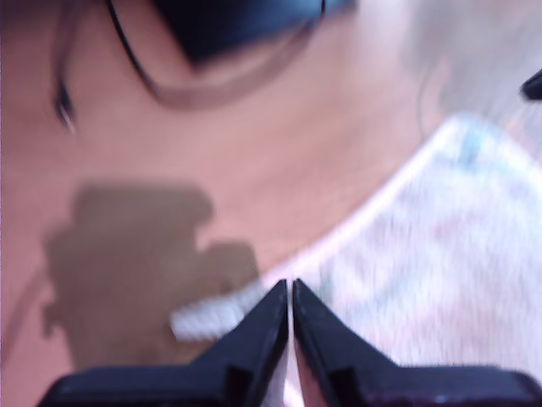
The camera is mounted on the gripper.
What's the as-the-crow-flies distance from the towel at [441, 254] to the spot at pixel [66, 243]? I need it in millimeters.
Measured in 3D, the distance from the towel at [441, 254] to the spot at pixel [66, 243] is 275 millimeters.

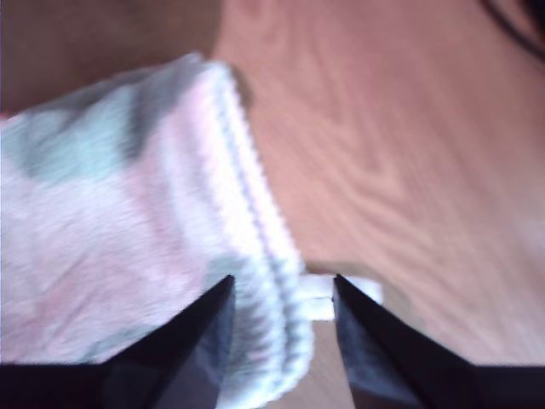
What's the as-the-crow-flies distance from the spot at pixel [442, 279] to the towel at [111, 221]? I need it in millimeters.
Measured in 3D, the distance from the spot at pixel [442, 279] to the towel at [111, 221] is 169 millimeters.

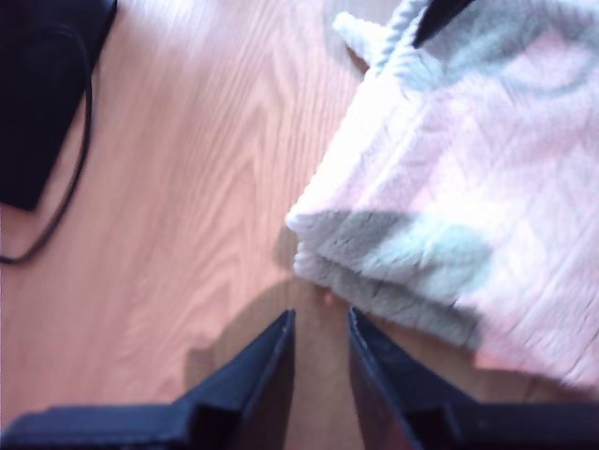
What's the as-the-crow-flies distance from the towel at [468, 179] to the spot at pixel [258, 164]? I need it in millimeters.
Measured in 3D, the distance from the towel at [468, 179] to the spot at pixel [258, 164] is 120 millimeters.

